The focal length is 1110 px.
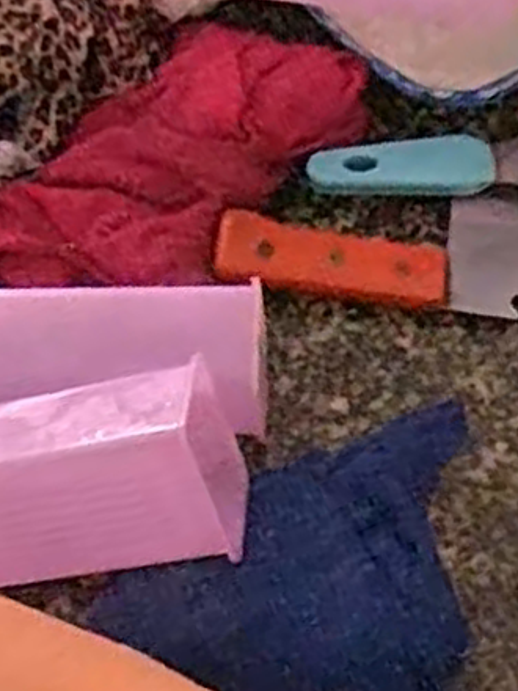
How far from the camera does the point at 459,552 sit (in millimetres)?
448

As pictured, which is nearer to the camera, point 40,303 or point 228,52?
point 40,303

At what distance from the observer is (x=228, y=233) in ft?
1.561

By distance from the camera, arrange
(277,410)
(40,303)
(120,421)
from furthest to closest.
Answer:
(277,410) > (40,303) > (120,421)

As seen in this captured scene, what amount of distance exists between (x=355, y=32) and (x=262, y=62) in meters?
0.049

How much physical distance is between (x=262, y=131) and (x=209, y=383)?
0.429ft

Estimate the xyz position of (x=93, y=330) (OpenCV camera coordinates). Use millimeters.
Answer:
(-62, -5, 427)

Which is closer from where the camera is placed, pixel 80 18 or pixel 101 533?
pixel 101 533

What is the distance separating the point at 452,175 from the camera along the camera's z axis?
500mm

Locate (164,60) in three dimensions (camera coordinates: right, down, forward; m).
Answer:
(-0.041, -0.125, 0.503)

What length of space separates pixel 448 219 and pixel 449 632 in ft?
0.604

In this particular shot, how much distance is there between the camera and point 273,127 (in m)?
0.489

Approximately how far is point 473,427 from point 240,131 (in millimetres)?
162

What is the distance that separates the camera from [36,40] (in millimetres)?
484

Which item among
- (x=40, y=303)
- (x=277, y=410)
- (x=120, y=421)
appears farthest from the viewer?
(x=277, y=410)

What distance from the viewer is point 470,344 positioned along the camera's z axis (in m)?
0.483

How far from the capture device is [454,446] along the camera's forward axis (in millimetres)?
464

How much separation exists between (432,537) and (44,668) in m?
0.191

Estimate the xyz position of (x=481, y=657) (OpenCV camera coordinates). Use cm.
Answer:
(8.9, 12.5, 43.4)

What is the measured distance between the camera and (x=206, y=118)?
1.589 feet

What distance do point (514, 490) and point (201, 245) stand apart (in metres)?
0.170

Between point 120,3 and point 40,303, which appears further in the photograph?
point 120,3

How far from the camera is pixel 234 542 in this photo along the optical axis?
0.406 m
